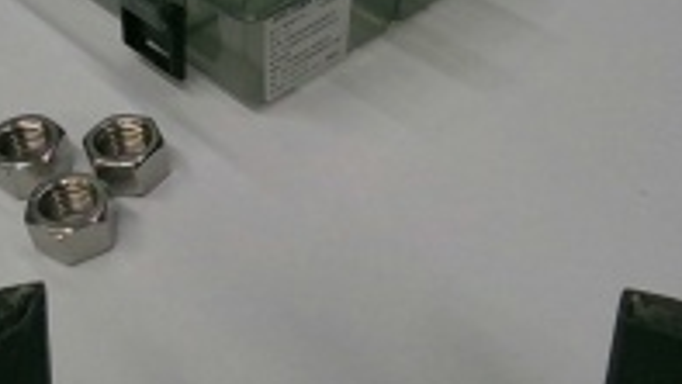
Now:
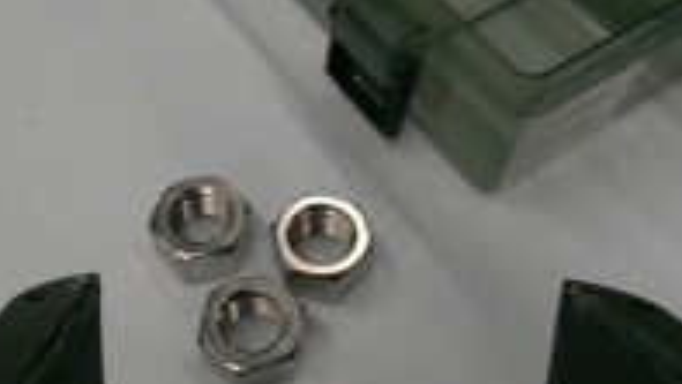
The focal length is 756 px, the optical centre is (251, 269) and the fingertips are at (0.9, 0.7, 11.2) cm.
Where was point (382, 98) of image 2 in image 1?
[165, 49]
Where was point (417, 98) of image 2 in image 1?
[191, 47]
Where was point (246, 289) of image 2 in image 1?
[64, 182]
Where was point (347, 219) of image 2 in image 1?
[141, 126]
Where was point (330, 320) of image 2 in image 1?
[138, 207]
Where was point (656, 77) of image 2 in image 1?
[376, 19]
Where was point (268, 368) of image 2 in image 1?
[84, 230]
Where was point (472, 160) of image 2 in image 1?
[242, 83]
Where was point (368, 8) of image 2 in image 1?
out of view
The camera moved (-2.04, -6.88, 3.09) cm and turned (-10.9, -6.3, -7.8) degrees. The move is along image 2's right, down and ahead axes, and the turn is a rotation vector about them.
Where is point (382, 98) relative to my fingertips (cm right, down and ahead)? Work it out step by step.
Match in image 1: (165, 49)
Lens distortion: small
Corrected for the turn = (165, 49) rotated by (10.9, 6.3, 7.8) degrees = (288, -121)
Parallax in y = -121 - 98 = -219 px
Pixels from centre = -121 - 269 = -390 px
Depth = (focal length × move down - pixels from centre × move ahead) / parallax = (756 × (-6.88) - (-390) × 3.09) / (-219) = (-5201.28 - (-1205.1)) / (-219) = -3996.18 / (-219) = 18.2 cm
Right of the camera = (x - centre x) × depth / focal length = (382 - 251) × 18.2 / 756 = 3.2 cm
Down from the camera = (y - centre y) × depth / focal length = (98 - 269) × 18.2 / 756 = -4.1 cm
From the fingertips = (right, down, depth) - fingertips = (3.2, -4.1, 18.2) - (0.9, 0.7, 11.2) = (2.3, -4.8, 7.0) cm
If I closed now, would that point be between the fingertips? no
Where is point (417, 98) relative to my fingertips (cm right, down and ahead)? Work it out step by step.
Match in image 1: (191, 47)
Lens distortion: small
Corrected for the turn = (191, 47) rotated by (10.9, 6.3, 7.8) degrees = (316, -121)
Parallax in y = -121 - 98 = -219 px
Pixels from centre = -121 - 269 = -390 px
Depth = (focal length × move down - pixels from centre × move ahead) / parallax = (756 × (-6.88) - (-390) × 3.09) / (-219) = (-5201.28 - (-1205.1)) / (-219) = -3996.18 / (-219) = 18.2 cm
Right of the camera = (x - centre x) × depth / focal length = (417 - 251) × 18.2 / 756 = 4.0 cm
Down from the camera = (y - centre y) × depth / focal length = (98 - 269) × 18.2 / 756 = -4.1 cm
From the fingertips = (right, down, depth) - fingertips = (4.0, -4.1, 18.2) - (0.9, 0.7, 11.2) = (3.1, -4.8, 7.0) cm
If I closed now, would that point be between the fingertips? no
